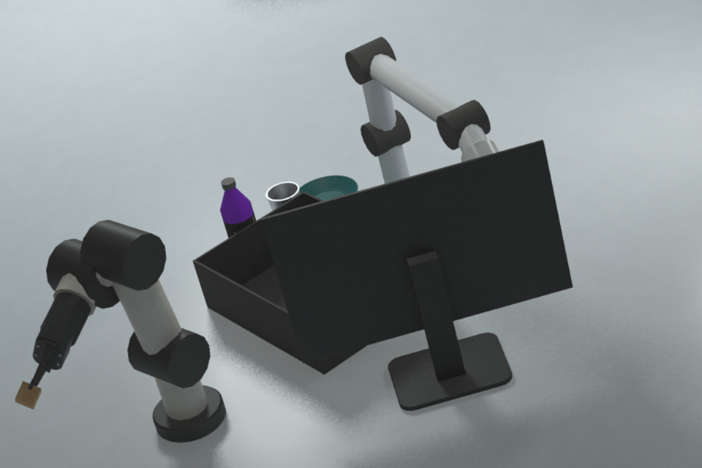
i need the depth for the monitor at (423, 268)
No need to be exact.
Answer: I'd estimate 372 centimetres.
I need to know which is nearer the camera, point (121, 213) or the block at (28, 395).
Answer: I'd say the block at (28, 395).
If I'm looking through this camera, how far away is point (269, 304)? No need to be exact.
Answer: Approximately 401 centimetres.
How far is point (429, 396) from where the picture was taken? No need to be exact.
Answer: It's 382 centimetres away.
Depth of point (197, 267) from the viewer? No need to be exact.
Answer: About 419 centimetres.
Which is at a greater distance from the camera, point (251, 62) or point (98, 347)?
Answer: Point (251, 62).
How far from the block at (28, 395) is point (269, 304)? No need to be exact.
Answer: Just about 60 centimetres.
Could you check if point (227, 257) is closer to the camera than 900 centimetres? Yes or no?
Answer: yes
